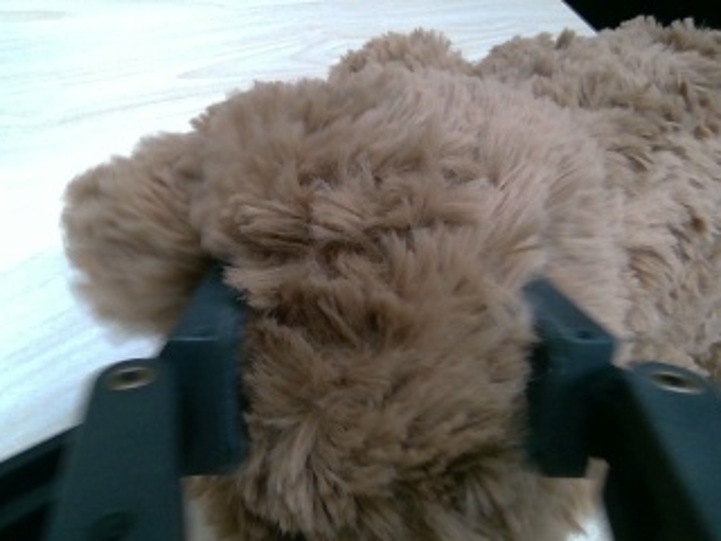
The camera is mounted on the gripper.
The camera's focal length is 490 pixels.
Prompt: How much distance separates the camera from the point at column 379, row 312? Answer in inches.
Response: 3.2 inches

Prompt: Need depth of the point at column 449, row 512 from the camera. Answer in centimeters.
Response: 8.0 centimeters

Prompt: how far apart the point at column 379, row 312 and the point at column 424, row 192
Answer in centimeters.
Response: 2.3 centimeters

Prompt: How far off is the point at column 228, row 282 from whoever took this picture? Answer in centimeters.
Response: 8.7 centimeters

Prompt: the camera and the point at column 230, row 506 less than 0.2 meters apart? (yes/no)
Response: Yes

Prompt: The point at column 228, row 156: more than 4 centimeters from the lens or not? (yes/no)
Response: Yes

